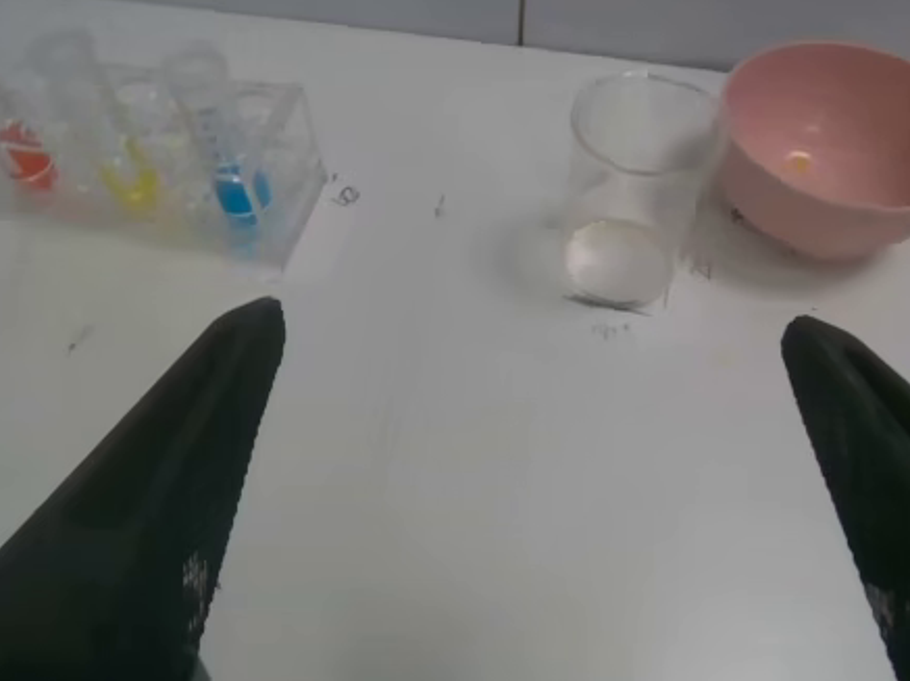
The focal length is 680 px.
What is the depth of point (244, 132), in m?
0.364
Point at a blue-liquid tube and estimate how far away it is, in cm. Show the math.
Position in the image: (196, 73)
Opposite edges: (185, 47), (259, 219)
Size in pixels = √((259 − 185)² + (219 − 47)²) = 187 px
Real size ≈ 9.7 cm
Depth = focal length × real size ÷ size in pixels = 680 × 9.7 ÷ 187 = 35.3 cm
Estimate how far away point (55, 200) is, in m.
0.447
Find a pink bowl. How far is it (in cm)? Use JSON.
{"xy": [858, 150], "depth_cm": 43.5}
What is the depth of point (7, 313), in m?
0.404
